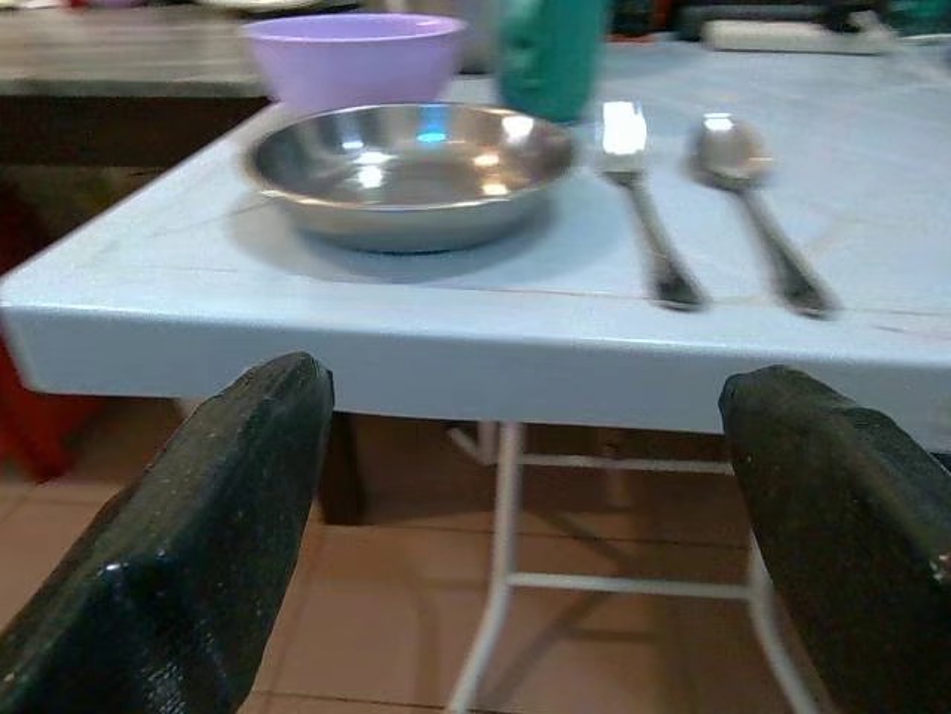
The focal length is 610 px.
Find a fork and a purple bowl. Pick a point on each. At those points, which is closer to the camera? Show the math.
Fork: pixel (678, 290), depth ~ 23.9 cm
Purple bowl: pixel (407, 66), depth ~ 35.5 cm
Comparison: 23.9 < 35.5
Closer: fork
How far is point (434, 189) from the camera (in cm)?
31.8
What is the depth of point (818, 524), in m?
0.07
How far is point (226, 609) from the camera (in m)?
0.06
